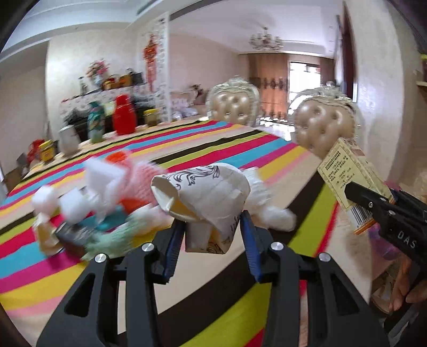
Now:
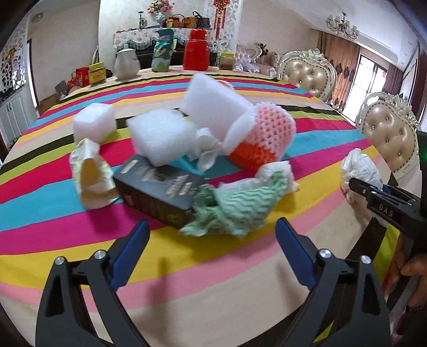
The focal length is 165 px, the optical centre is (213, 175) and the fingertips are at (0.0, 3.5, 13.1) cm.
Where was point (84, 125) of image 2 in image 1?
[39, 204]
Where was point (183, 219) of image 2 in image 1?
[83, 252]
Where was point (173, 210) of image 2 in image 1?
[79, 248]
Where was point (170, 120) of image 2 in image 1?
[77, 195]
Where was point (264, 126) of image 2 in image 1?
[138, 182]
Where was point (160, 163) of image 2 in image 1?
[74, 222]
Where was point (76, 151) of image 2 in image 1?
[35, 222]
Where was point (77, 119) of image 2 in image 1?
[34, 200]
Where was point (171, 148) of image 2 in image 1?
[77, 213]
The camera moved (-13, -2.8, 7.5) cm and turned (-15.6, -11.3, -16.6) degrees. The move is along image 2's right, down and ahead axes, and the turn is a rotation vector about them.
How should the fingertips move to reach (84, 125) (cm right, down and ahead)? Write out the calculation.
Same point in image 1: (39, 204)
Lens distortion: too large to triangulate
Estimated depth ≈ 18.7 cm
Right of the camera ≈ -19.7 cm
Down from the camera ≈ -7.7 cm
From the fingertips = (right, down, depth) − fingertips = (-19.7, -7.7, 18.7) − (0.0, 3.5, 13.1) = (-19.7, -11.2, 5.6) cm
Is that point where the fingertips would close? no
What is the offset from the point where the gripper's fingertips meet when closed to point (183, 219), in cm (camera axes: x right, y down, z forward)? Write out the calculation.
Same point in image 1: (83, 252)
Lens distortion: too large to triangulate
Estimated depth ≈ 12.5 cm
Right of the camera = (x − centre x) × depth ÷ focal length = (183 − 213) × 12.5 ÷ 165 = -2.3 cm
Down from the camera = (y − centre y) × depth ÷ focal length = (219 − 175) × 12.5 ÷ 165 = 3.3 cm
From the fingertips = (right, down, depth) − fingertips = (-2.3, 3.3, 12.5) − (0.0, 3.5, 13.1) = (-2.3, -0.2, -0.6) cm
Is that point where the fingertips would close? maybe
